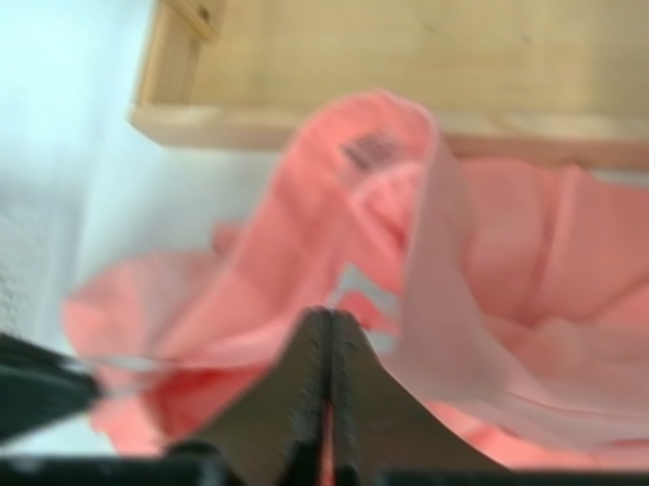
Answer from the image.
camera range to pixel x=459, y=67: 502 millimetres
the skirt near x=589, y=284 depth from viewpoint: 406 millimetres
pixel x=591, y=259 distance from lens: 409 millimetres
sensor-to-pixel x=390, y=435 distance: 81 millimetres
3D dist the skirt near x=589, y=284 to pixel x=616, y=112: 125 millimetres
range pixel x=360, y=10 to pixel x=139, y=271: 275 millimetres
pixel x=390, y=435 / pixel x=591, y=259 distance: 365 millimetres
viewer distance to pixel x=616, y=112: 448 millimetres
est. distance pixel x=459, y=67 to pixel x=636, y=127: 151 millimetres
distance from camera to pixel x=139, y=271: 515 millimetres
